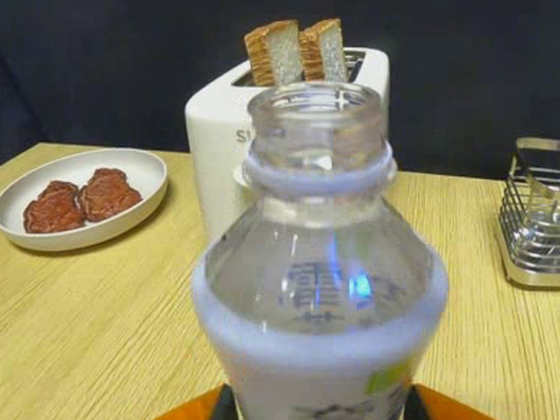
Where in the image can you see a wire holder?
[557, 222]

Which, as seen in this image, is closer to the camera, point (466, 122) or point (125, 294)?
point (125, 294)

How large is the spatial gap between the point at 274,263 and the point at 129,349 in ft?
0.811

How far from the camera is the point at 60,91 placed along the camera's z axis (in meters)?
0.711

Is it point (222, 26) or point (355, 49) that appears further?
point (222, 26)

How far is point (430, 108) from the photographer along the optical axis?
0.501m

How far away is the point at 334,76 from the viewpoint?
31.1 centimetres

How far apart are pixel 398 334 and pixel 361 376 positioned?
0.48 inches

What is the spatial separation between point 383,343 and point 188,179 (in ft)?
1.477

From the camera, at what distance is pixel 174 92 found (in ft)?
2.044

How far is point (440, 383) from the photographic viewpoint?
24.9 cm

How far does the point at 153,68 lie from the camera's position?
61.3cm

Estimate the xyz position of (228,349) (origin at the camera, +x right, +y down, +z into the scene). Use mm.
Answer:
(-11, 33, 93)

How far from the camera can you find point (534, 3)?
0.391 metres

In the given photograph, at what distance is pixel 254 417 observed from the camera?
111mm

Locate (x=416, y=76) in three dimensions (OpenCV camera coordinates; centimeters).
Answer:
(14.9, -17.0, 48.6)

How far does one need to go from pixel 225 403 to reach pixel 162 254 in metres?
0.275

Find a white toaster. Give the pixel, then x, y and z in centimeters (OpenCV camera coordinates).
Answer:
[218, 144], at (-3.4, -4.1, 25.5)

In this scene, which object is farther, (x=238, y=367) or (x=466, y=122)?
(x=466, y=122)

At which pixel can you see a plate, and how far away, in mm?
(78, 199), 460 mm

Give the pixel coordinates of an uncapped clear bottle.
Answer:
[320,303]
